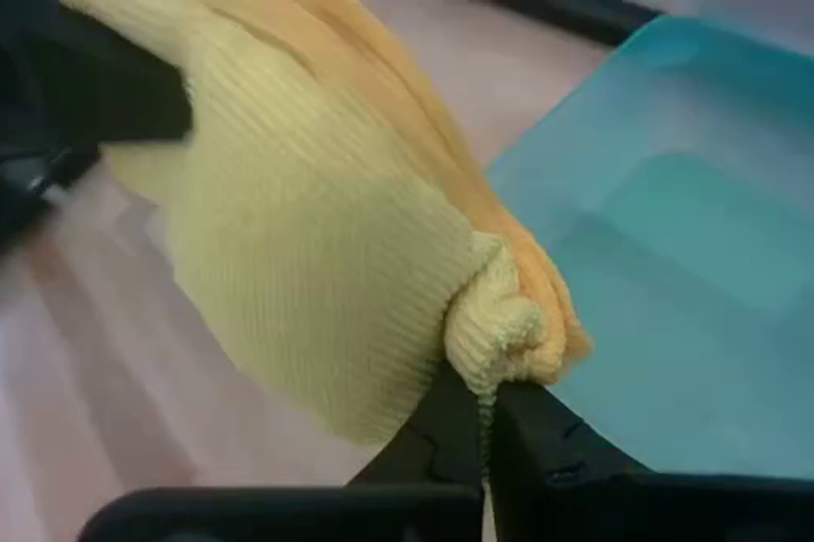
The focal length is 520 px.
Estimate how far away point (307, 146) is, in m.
0.10
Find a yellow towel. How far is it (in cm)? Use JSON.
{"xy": [359, 263], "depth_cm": 10.7}
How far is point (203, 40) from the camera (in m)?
0.11
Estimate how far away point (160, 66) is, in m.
0.11
